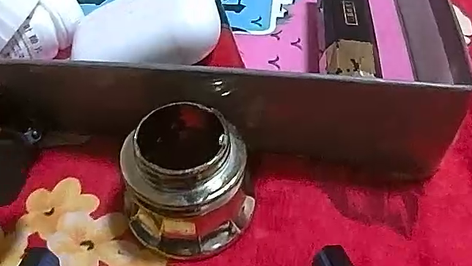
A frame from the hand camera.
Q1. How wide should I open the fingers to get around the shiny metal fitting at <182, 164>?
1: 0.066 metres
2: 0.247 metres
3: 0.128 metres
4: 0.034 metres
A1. 4

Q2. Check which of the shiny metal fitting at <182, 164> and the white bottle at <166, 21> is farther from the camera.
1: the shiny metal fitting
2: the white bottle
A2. 2

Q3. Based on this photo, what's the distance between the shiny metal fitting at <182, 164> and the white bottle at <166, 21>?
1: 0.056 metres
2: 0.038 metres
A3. 1

